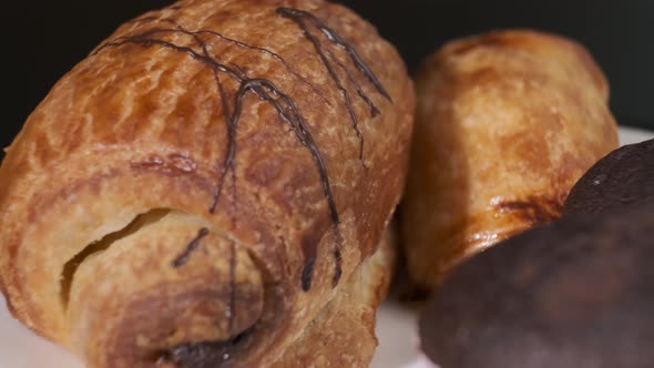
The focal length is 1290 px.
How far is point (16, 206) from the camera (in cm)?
26.4
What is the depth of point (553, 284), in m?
0.208
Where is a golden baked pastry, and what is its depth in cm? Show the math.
Location: (498, 143)
Opposite edges: (409, 272), (569, 41)
Apparent span = √((569 - 409)² + (272 - 41)²) = 281 px
True span ≈ 7.0 cm
Distance from the camera = focal length · true span / apparent span = 1290 · 7.0 / 281 = 32.1 cm
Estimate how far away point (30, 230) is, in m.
0.262
